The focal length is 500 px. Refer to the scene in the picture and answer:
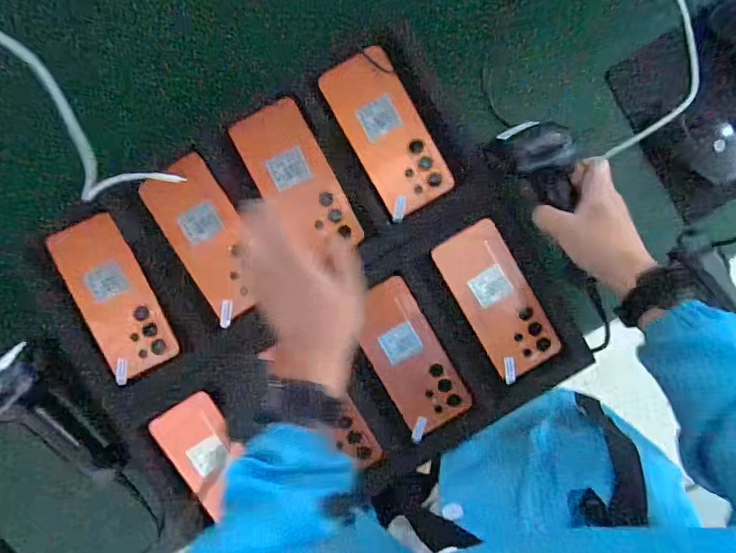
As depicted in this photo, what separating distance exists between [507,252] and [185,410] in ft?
1.29

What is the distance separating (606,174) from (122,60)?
0.46m

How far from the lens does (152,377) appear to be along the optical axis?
54.9cm

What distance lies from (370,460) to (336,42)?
1.469 feet

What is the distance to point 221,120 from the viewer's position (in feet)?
1.69

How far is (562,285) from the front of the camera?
53.8 centimetres

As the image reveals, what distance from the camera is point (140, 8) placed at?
1.471 ft

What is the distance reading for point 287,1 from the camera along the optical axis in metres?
0.49

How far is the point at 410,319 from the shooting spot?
1.812 feet

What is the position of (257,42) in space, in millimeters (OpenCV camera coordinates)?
(-111, -234, 497)

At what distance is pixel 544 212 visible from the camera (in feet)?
1.55

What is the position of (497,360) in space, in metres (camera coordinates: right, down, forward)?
(0.144, 0.094, 0.557)

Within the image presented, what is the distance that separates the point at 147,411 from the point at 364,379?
0.794 feet

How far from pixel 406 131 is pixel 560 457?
0.36 m

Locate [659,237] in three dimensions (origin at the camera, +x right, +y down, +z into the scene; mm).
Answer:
(335, -44, 572)

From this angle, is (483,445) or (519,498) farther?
(483,445)

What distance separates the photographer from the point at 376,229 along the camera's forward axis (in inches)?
21.26

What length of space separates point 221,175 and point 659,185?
488 mm

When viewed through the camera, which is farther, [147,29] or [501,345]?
[501,345]

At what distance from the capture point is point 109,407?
541mm
